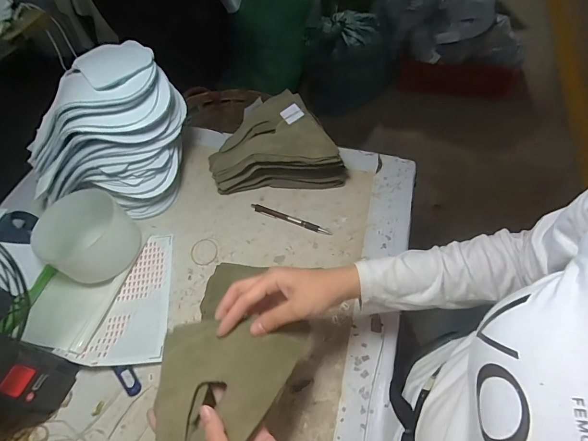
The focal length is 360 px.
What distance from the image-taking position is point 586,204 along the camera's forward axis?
222 mm

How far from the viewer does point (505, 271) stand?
36.4cm

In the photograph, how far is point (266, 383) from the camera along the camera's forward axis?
341 millimetres

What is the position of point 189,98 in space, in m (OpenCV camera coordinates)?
(-0.392, -0.461, 1.340)

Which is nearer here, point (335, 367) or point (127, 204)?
point (335, 367)

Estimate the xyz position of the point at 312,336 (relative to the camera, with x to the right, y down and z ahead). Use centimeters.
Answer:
(2.6, 16.2, 49.4)

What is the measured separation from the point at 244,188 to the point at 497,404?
506mm

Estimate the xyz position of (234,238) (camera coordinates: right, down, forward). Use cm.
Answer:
(-9.9, 3.0, 59.1)

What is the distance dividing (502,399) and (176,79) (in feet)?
6.729

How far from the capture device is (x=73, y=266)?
51.4 centimetres

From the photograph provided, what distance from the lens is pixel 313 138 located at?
548 millimetres

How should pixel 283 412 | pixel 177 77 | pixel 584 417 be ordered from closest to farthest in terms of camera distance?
pixel 584 417, pixel 283 412, pixel 177 77

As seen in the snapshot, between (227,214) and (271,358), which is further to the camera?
(227,214)

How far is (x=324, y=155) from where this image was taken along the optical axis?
1.745 feet

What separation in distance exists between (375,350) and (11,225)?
0.581 m

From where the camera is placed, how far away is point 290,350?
14.55 inches

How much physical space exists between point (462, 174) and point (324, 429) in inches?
63.43

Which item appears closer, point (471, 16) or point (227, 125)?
point (227, 125)

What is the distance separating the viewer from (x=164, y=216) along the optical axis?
0.622 meters

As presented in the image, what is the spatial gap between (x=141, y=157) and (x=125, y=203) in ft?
0.322

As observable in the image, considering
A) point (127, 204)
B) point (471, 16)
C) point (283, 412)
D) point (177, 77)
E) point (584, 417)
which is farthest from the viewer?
point (177, 77)

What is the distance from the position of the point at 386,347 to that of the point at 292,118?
372 millimetres

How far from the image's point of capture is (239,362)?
1.138 feet
